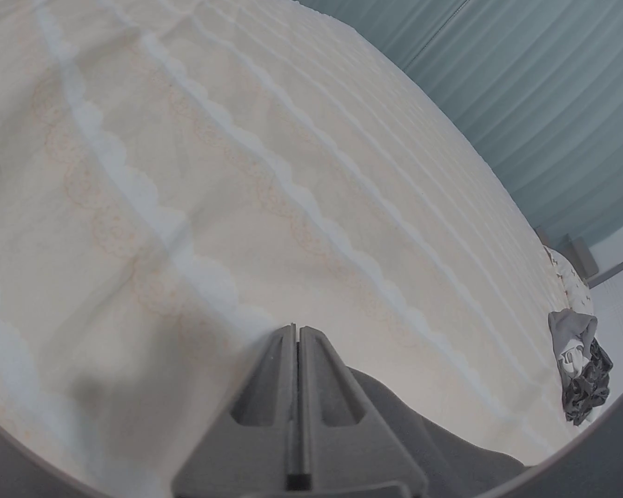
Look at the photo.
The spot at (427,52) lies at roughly 0.999 meters from the camera.
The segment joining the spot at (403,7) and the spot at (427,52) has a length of 0.303 meters.
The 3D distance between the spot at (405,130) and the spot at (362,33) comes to 1.303 meters.
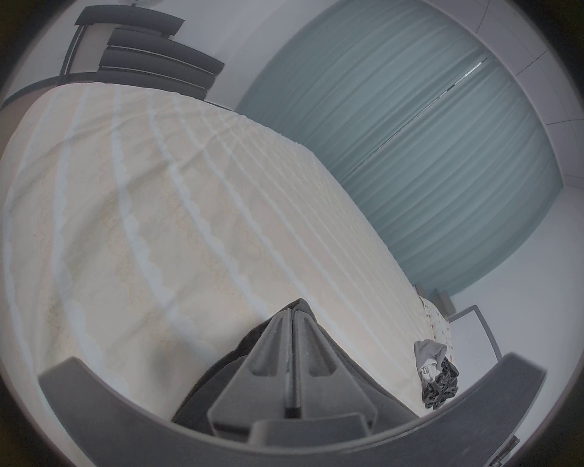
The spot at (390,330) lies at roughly 0.367 meters from the camera.
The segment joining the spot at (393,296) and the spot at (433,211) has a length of 1.154 meters.
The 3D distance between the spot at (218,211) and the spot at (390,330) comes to 0.526 meters.
